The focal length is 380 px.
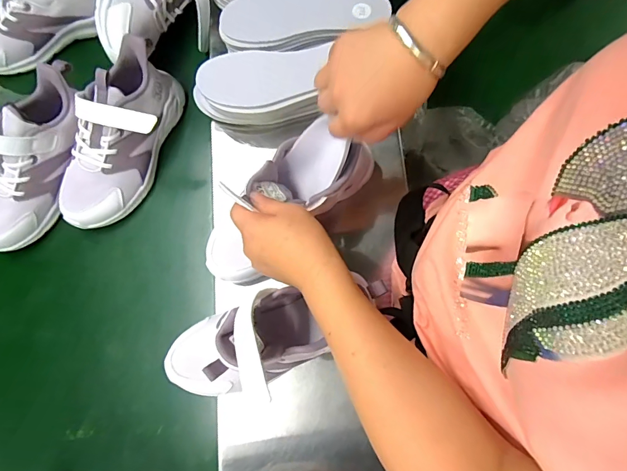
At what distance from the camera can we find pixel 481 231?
0.26 m

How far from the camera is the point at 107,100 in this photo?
0.43m

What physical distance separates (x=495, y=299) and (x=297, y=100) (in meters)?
0.30

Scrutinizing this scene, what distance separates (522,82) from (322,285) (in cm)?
171.7

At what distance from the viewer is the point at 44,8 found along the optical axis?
0.48 m

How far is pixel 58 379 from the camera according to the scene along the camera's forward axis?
450mm

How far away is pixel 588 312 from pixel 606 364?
0.072ft

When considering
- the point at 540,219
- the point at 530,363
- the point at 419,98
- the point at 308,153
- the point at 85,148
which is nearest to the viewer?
the point at 530,363

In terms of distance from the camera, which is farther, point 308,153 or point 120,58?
point 120,58

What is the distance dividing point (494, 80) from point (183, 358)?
1681 millimetres

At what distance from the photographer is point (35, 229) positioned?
1.526 ft

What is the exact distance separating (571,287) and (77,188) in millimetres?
484

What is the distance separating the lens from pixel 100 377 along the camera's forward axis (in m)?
0.45

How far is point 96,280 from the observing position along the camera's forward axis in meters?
0.47

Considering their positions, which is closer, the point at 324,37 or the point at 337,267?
the point at 337,267

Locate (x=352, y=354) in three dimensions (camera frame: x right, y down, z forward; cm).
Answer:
(2.7, 8.3, 26.9)

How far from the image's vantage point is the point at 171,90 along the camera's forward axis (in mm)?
497

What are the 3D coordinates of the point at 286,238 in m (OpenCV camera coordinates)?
(-0.021, 0.002, 0.304)

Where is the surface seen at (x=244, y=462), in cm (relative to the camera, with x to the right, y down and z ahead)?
(-7.3, 23.8, 40.3)

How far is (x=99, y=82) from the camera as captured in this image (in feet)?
1.38

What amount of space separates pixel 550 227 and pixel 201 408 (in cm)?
39.4

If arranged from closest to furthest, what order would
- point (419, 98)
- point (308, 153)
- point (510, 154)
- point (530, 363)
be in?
point (530, 363) < point (510, 154) < point (419, 98) < point (308, 153)

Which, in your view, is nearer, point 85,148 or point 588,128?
point 588,128
